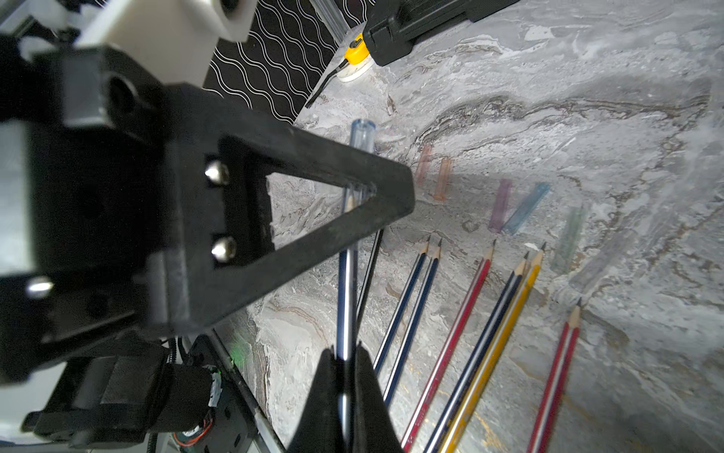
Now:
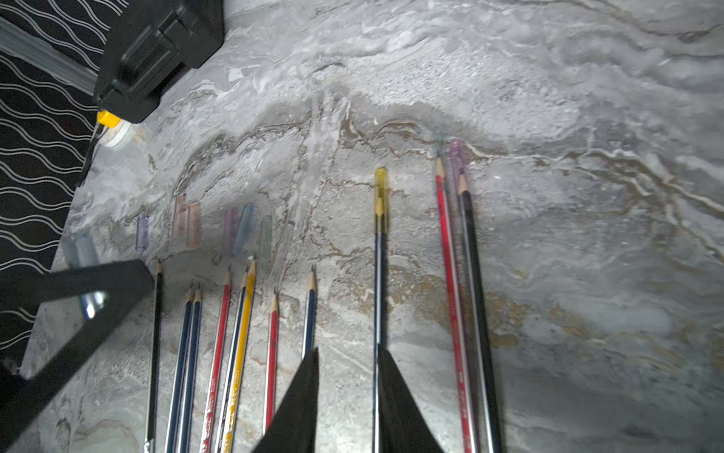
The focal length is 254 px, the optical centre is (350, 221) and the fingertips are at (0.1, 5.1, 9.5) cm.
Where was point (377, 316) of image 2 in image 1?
out of view
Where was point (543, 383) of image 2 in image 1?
out of view
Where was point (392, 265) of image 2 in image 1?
out of view
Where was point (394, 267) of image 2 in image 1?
out of view
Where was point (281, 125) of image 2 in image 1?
[625, 103]
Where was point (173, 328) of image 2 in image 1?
[392, 268]
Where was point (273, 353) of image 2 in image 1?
[562, 378]
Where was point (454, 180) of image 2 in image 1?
out of view
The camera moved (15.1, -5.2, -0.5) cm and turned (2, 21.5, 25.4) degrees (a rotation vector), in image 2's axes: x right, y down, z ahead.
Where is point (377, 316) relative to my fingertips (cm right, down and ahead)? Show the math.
Same point in image 1: out of view, so can't triangulate
Depth ≈ 16.6 cm
Right of the camera ≈ 1.8 cm
Down from the camera ≈ 5.8 cm
Offset = (right, down, depth) − fingertips = (1.8, 5.8, 16.6) − (0.1, 5.1, 9.5) = (1.7, 0.7, 7.1) cm
Would the fingertips close on that exact spot? no
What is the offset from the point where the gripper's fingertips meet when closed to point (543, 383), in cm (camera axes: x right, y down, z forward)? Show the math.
Same point in image 1: out of view, so can't triangulate
Depth ≈ 12.4 cm
Right of the camera ≈ 9.5 cm
Down from the camera ≈ 7.4 cm
Offset = (right, down, depth) − fingertips = (9.5, 7.4, 12.4) − (0.1, 5.1, 9.5) = (9.4, 2.3, 2.9) cm
Would the fingertips close on that exact spot? no
